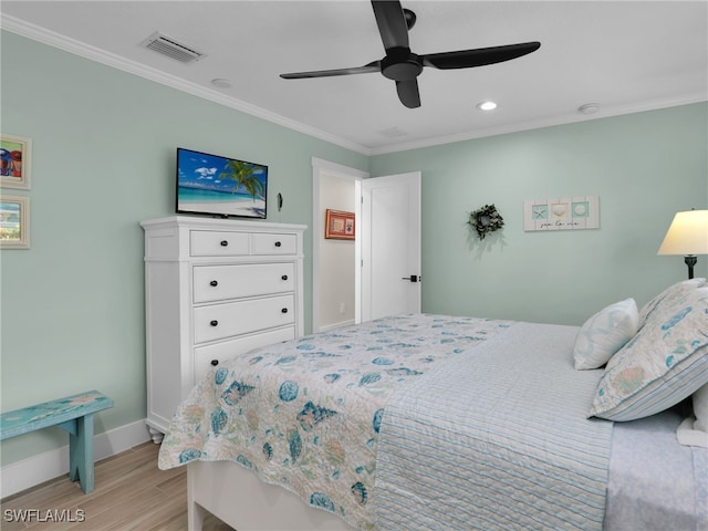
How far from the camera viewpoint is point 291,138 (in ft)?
12.7

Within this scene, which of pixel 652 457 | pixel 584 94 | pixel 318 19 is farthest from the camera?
pixel 584 94

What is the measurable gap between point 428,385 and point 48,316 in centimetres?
223

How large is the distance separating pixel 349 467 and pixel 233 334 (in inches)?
65.7

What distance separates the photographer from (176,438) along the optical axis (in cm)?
163

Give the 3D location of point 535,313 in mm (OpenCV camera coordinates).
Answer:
(1759, 465, 3869)

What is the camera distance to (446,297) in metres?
4.38

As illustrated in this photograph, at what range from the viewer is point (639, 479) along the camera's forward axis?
863mm

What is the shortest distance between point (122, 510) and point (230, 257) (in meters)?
1.49

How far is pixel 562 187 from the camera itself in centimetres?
373

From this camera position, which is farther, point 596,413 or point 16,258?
point 16,258

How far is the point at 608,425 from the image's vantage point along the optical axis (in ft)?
3.43

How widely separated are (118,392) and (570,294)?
3.74 meters

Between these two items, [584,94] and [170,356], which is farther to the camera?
[584,94]

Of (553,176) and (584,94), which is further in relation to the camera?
(553,176)

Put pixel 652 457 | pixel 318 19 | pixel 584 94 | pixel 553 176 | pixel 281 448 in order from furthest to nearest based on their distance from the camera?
pixel 553 176 > pixel 584 94 > pixel 318 19 > pixel 281 448 > pixel 652 457

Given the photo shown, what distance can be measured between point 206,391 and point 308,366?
0.49 meters

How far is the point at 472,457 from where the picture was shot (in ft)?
3.45

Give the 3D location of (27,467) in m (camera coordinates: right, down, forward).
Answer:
(-1.80, 1.11, 2.21)

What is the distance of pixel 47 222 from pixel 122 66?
1115mm

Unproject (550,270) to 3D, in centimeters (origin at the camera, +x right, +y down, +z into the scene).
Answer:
(187, 5, 380)

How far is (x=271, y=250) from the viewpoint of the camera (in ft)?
9.77

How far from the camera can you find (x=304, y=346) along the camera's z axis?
1896mm
